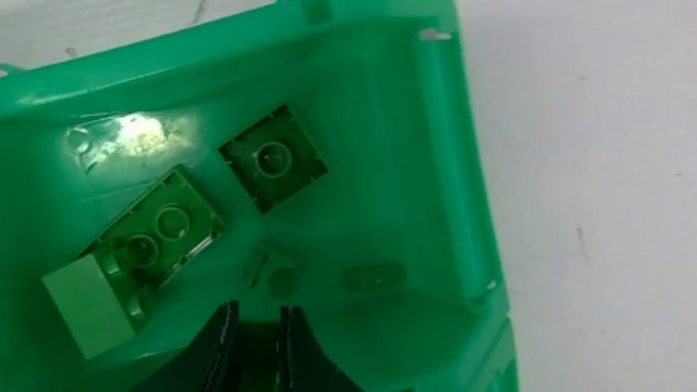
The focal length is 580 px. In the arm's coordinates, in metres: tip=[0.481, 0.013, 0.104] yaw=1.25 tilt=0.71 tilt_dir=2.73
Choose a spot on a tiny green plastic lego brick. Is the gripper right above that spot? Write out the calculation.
Tiny green plastic lego brick: pixel (275, 161)
Where the gripper would land: (261, 314)
Error right in the image ≈ 0.008 m
Error up in the image ≈ 0.037 m
Image right, in the arm's axes = (cos(yaw), sin(yaw)) = (cos(1.25), sin(1.25)) = (0.315, 0.949)
Image up, in the arm's axes = (-sin(yaw), cos(yaw)) = (-0.949, 0.315)
Move = error right × image right + error up × image up = 0.008 × (0.315, 0.949) + 0.037 × (-0.949, 0.315) = (-0.033, 0.019) m
Target = tip + move = (0.481, 0.013) + (-0.033, 0.019) = (0.448, 0.032) m
Distance to move = √((-0.033)² + 0.019²) = 0.038 m
Lined up (within 0.02 m)? 0.038 ≥ 0.02, so no
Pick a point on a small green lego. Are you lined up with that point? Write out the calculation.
Small green lego: pixel (275, 270)
Where the gripper would land: (261, 314)
Error right in the image ≈ 0.009 m
Error up in the image ≈ -0.009 m (measured parallel to the ground, though from here the point appears above the landing spot)
Image right, in the arm's axes = (cos(yaw), sin(yaw)) = (cos(1.25), sin(1.25)) = (0.315, 0.949)
Image up, in the arm's axes = (-sin(yaw), cos(yaw)) = (-0.949, 0.315)
Move = error right × image right + error up × image up = 0.009 × (0.315, 0.949) + (-0.009) × (-0.949, 0.315) = (0.011, 0.006) m
Target = tip + move = (0.481, 0.013) + (0.011, 0.006) = (0.492, 0.019) m
Distance to move = √(0.011² + 0.006²) = 0.013 m
Lined up (within 0.02 m)? 0.013 < 0.02, so yes
